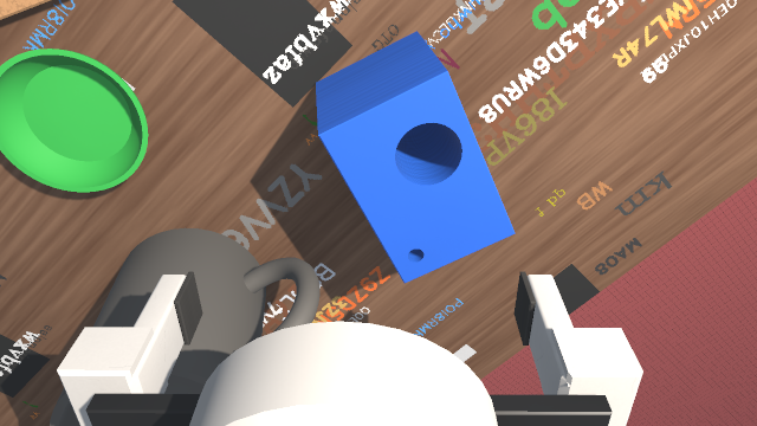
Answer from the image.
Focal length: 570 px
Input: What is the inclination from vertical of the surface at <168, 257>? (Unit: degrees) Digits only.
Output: 0
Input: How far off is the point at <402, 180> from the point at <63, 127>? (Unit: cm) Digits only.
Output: 15
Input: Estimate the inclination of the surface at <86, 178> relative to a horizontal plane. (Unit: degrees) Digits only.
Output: 60
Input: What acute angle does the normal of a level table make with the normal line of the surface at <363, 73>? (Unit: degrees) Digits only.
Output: 90
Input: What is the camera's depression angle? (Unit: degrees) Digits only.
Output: 59
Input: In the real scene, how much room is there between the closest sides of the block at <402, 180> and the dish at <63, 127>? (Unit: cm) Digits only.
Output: 7
